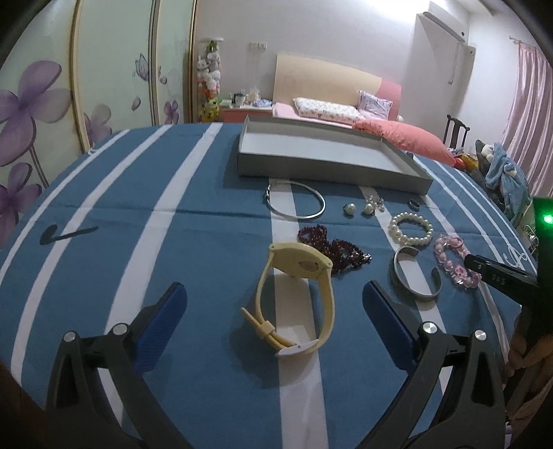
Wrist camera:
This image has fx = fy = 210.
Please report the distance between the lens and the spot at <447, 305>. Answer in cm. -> 15.4 cm
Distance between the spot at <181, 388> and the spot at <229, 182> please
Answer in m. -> 0.230 m
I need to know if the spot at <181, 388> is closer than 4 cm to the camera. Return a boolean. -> False
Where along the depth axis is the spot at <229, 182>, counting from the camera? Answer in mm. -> 262 mm
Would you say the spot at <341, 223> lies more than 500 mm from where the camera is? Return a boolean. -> False
